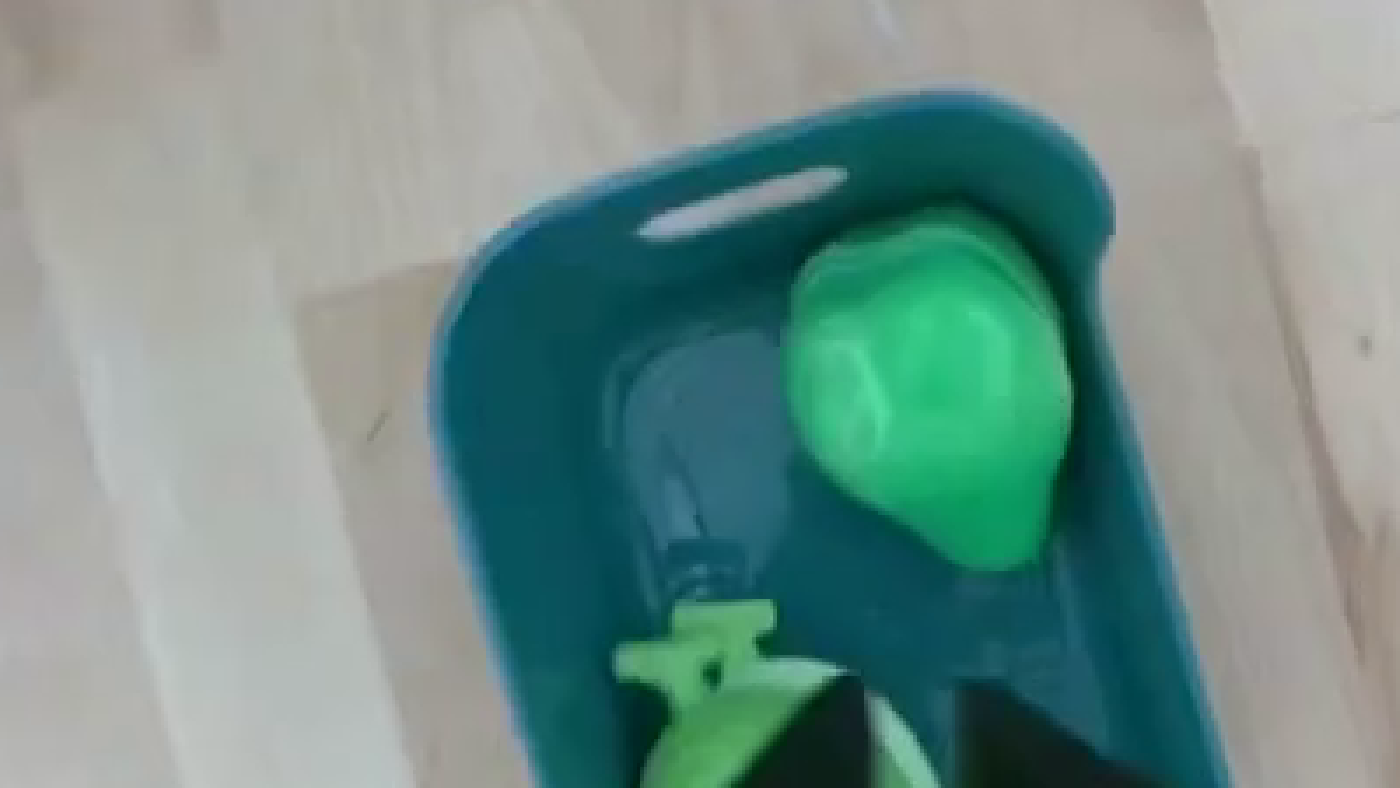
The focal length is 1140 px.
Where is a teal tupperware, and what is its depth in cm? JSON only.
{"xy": [642, 495], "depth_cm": 20.9}
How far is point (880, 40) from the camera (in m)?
0.208
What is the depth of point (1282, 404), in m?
0.208
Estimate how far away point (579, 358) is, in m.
0.193
